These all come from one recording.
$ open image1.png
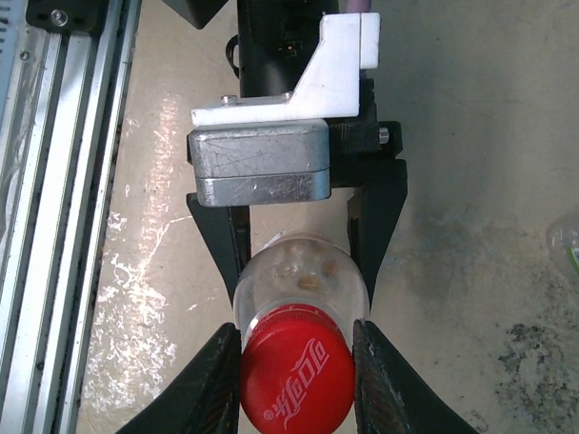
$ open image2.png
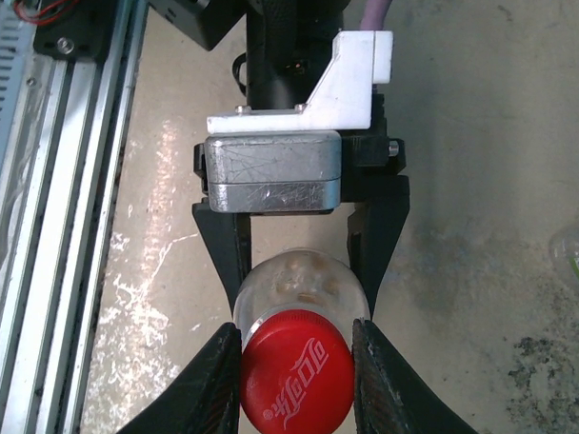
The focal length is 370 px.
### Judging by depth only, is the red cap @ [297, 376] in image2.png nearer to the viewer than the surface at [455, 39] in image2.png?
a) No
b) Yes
b

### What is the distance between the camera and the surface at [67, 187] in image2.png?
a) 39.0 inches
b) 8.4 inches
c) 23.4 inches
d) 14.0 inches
d

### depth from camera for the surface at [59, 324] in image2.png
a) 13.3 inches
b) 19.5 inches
a

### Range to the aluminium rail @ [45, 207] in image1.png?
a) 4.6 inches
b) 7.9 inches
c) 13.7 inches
c

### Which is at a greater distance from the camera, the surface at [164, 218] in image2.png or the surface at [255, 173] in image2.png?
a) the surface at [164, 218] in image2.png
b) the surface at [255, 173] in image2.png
a

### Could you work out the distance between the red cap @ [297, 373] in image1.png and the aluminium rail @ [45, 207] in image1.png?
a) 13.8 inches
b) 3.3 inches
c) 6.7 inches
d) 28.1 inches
a

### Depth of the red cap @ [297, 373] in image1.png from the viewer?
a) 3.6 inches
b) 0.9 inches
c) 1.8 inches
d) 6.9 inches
a

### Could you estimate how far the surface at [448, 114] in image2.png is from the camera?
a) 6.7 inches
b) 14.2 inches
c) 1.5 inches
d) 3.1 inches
b

